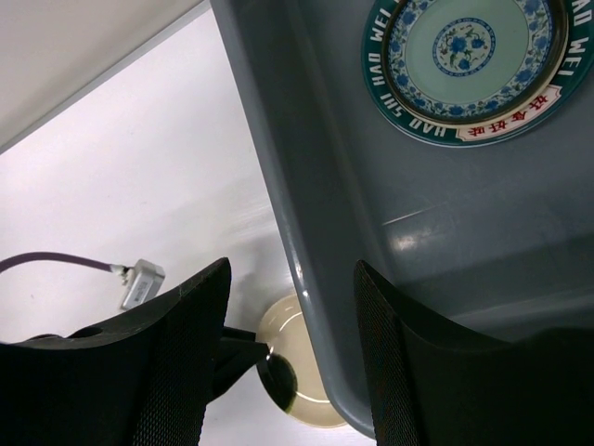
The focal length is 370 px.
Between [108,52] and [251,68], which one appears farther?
[108,52]

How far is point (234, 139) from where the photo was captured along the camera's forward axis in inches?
18.51

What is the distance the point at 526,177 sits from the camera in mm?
335

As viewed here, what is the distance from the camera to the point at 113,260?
56.0 cm

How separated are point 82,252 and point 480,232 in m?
0.587

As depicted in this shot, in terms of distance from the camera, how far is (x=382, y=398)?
93 millimetres

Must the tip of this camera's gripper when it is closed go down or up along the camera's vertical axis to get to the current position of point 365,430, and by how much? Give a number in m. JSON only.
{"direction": "down", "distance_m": 0.128}

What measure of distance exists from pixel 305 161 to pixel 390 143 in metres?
0.110

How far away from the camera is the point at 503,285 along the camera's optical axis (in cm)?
34.1

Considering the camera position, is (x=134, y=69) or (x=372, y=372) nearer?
(x=372, y=372)

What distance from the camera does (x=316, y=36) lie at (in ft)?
1.387

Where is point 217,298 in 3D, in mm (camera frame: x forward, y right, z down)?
(128, -31, 28)

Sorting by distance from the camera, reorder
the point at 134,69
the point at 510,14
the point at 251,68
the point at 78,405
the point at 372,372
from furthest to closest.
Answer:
the point at 134,69, the point at 510,14, the point at 251,68, the point at 372,372, the point at 78,405

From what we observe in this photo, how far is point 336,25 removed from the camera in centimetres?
41.2

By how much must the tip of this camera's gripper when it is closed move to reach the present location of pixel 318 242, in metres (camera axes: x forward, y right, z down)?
(0.147, 0.017, -0.001)

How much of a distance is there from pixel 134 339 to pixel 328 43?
1.370 feet

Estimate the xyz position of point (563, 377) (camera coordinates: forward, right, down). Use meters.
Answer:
(0.033, 0.023, 0.014)

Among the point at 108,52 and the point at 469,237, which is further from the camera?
the point at 108,52

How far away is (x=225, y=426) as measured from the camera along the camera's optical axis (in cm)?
47.2

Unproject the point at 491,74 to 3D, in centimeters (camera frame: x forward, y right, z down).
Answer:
(33.0, 17.0, -13.3)

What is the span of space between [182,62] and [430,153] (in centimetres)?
36.4

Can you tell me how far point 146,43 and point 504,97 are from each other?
49.3 centimetres

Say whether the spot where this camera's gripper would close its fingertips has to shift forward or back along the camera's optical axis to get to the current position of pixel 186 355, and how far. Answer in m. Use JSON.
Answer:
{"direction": "back", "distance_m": 0.053}

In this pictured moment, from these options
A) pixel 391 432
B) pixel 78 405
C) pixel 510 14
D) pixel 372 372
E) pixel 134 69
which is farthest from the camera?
pixel 134 69

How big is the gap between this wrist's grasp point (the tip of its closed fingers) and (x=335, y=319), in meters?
0.145

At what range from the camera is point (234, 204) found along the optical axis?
1.539 feet

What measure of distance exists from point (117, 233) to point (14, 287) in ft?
0.963
